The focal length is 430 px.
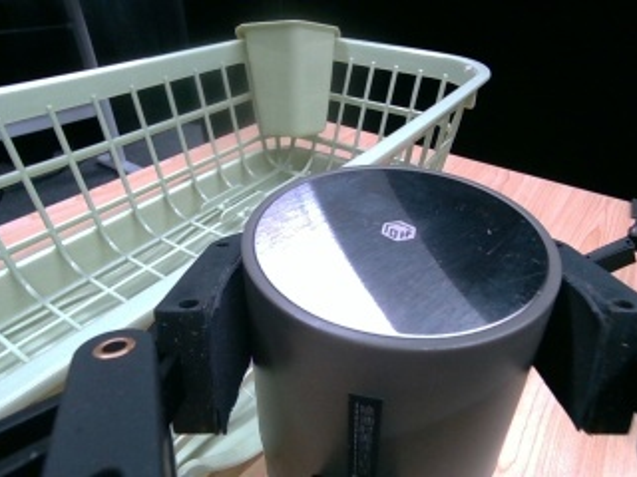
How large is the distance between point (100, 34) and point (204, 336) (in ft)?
7.125

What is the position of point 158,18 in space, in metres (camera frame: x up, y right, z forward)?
(1.001, -0.727, 1.995)

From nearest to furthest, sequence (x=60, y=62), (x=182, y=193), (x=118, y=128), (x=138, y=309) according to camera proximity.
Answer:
(x=138, y=309) < (x=182, y=193) < (x=60, y=62) < (x=118, y=128)

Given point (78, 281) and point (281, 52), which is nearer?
point (78, 281)

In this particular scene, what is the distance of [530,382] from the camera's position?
0.890ft

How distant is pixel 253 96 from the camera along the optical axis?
1.317 ft

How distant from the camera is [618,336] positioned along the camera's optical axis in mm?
61

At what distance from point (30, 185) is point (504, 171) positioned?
0.475m

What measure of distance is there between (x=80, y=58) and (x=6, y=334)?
5.924 ft

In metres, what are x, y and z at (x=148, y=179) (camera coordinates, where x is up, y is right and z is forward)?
(0.067, -0.194, 0.503)

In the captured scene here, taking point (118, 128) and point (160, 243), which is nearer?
point (160, 243)

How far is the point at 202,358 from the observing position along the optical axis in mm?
67

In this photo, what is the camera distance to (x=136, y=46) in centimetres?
197.5

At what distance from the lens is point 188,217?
0.385 meters

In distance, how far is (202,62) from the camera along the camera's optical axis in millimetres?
365

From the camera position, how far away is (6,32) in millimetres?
1516

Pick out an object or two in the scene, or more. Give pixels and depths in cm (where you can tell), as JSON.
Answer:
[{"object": "grey cylindrical cup", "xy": [401, 239]}, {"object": "basket", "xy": [38, 98], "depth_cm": 27.5}]

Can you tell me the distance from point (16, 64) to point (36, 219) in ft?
5.029
